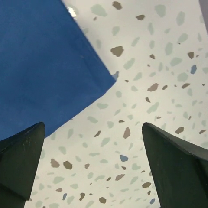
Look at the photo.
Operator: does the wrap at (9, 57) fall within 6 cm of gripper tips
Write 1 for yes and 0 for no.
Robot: 0
